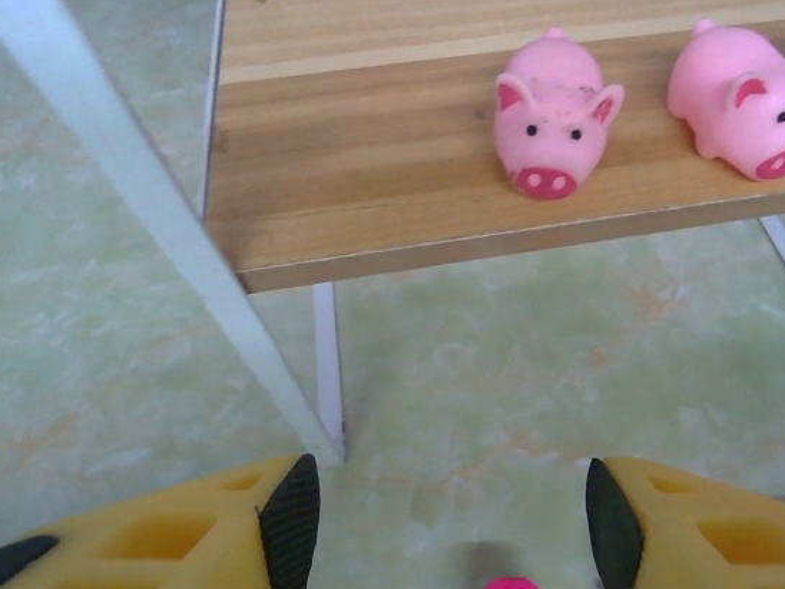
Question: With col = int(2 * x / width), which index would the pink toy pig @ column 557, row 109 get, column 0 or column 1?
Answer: Column 1

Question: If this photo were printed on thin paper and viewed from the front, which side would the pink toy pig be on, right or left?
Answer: Right

